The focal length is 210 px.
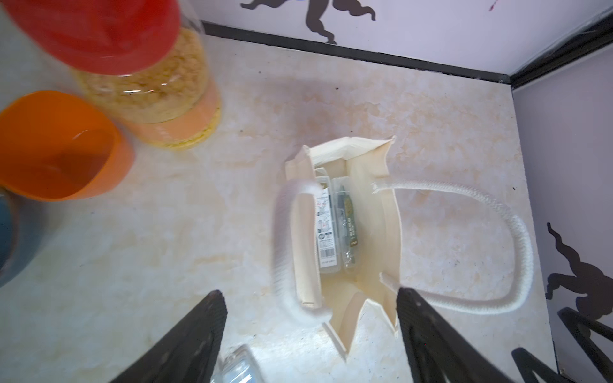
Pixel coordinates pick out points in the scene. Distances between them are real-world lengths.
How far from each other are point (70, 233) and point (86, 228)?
18 mm

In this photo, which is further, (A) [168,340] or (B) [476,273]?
(B) [476,273]

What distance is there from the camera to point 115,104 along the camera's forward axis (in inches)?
8.19

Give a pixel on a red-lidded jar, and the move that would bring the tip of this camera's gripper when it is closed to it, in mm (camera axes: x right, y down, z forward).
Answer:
[100,33], offset (-146, -150, 55)

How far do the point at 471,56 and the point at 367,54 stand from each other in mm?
278

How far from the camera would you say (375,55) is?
47.3 centimetres

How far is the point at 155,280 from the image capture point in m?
0.31

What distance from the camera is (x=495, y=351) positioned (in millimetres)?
453

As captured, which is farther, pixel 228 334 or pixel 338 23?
pixel 338 23

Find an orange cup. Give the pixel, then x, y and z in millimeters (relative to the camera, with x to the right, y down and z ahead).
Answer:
(55, 149), at (-340, -44, 287)

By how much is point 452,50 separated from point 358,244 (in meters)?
0.49

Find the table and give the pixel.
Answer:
[232, 231]

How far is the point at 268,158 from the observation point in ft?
1.23

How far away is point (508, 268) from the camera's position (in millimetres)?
498

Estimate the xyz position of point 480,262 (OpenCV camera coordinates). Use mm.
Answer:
(387, 163, 479)

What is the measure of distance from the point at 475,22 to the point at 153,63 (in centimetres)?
57.8

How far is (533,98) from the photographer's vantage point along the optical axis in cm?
59.1

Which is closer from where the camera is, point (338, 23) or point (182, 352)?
point (182, 352)

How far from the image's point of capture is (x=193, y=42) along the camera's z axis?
9.05 inches

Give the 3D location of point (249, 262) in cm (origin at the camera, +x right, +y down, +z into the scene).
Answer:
(-9.5, 11.8, 34.6)

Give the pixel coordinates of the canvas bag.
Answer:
(372, 231)
